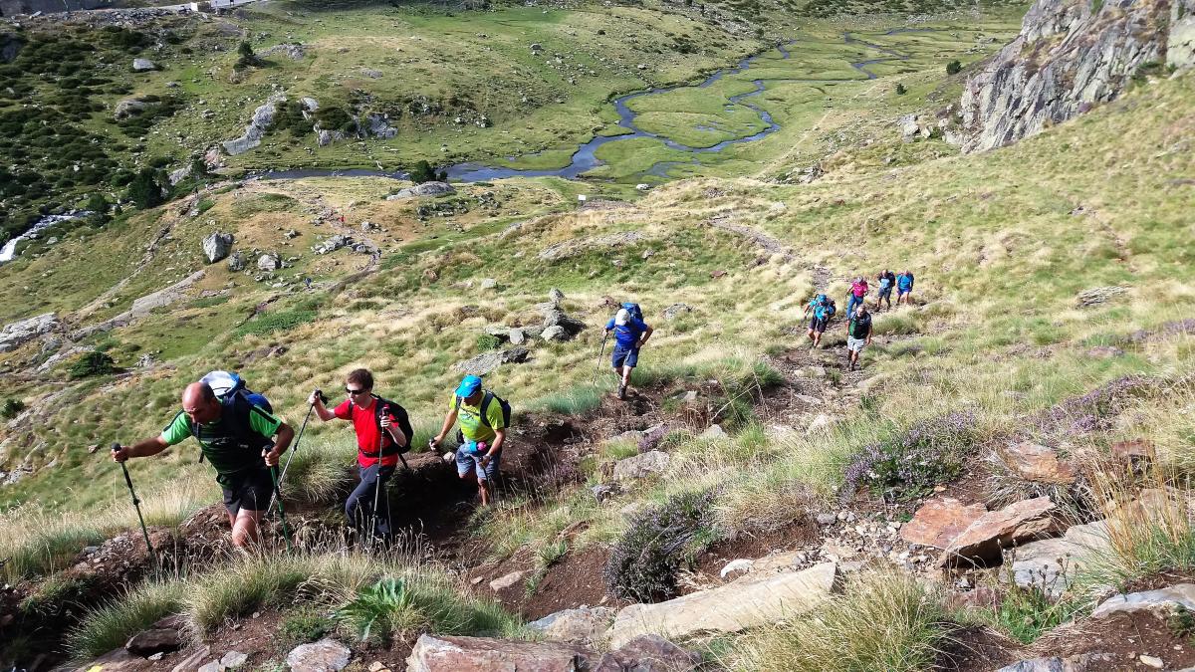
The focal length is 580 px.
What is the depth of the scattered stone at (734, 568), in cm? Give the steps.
Endpoints: (719, 572), (754, 562)
Real size ≈ 32.6 cm
Size in pixels = sqrt((754 - 719)^2 + (572 - 562)^2) = 36 px
Distance = focal length * real size / size in pixels = 580 * 32.6 / 36 = 525.2 cm
